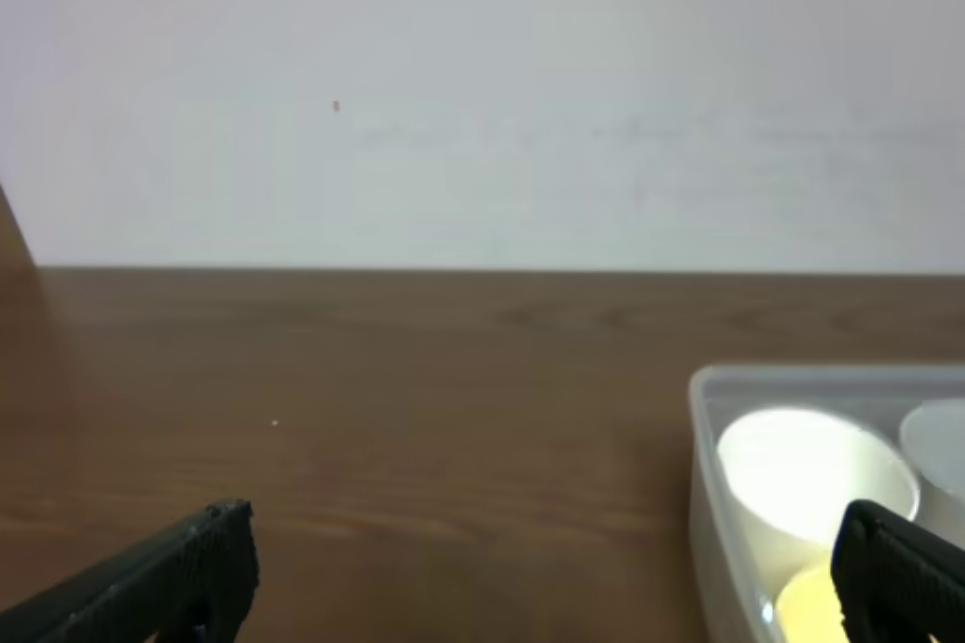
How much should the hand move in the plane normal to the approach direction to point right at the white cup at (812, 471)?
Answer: You'd move 0.111 m right and 0.090 m down.
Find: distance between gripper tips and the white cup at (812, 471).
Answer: I'd put it at 0.187 m.
